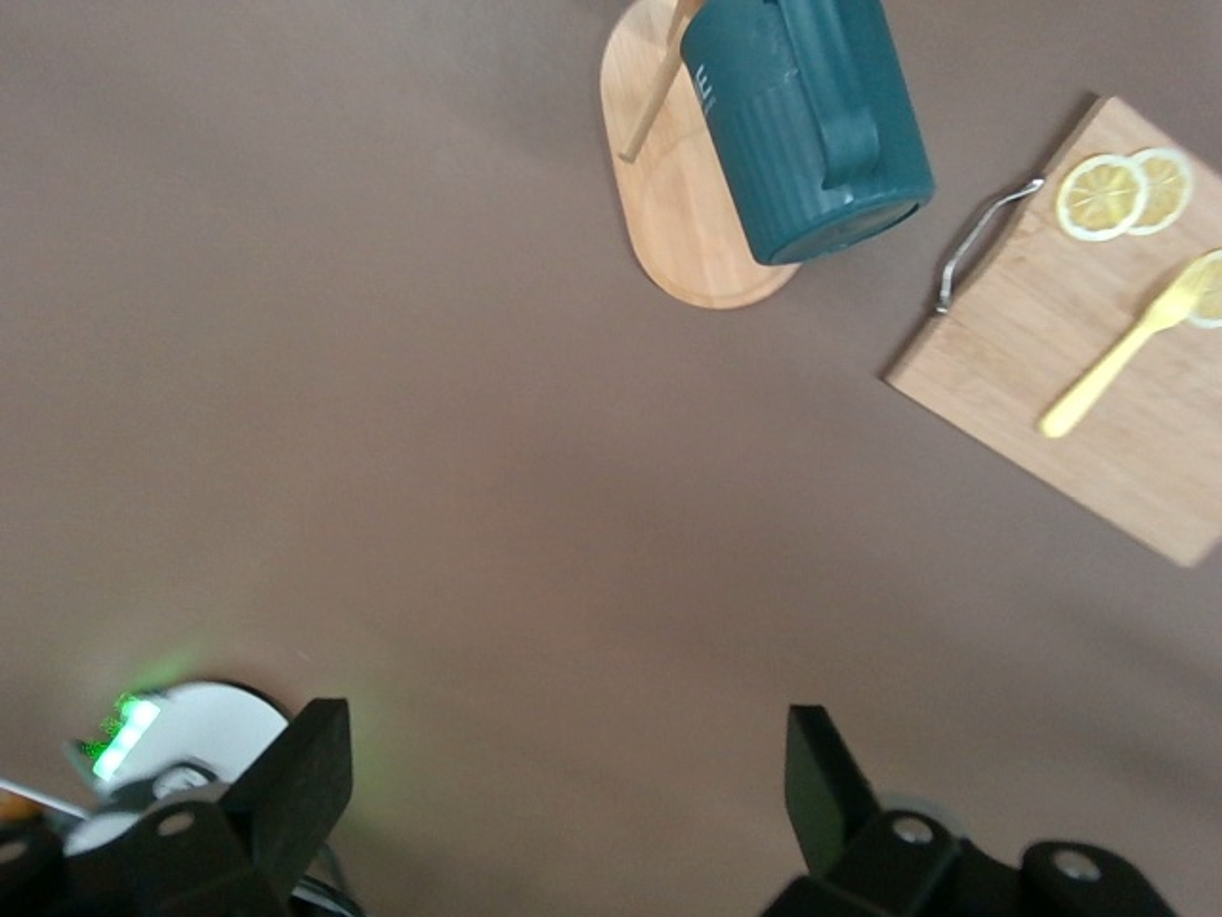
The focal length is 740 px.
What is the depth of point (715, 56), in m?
0.287
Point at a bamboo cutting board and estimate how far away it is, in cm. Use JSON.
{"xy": [1051, 300], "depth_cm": 55.2}
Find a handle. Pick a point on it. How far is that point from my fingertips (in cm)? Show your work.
Where the fingertips would meet: at (570, 746), depth ≈ 16.4 cm
Handle: at (829, 71), depth ≈ 25.6 cm
Forward = object depth - fingertip depth = 25.6 - 16.4 = 9.2 cm
Right of the fingertips ≈ 8.5 cm
Down from the fingertips ≈ -20.0 cm
Straight-line distance = sqrt(forward^2 + right^2 + down^2) = sqrt(9.2^2 + 8.5^2 + (-20.0)^2) = 23.6 cm
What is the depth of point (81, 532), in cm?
63.9
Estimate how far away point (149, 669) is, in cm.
69.6
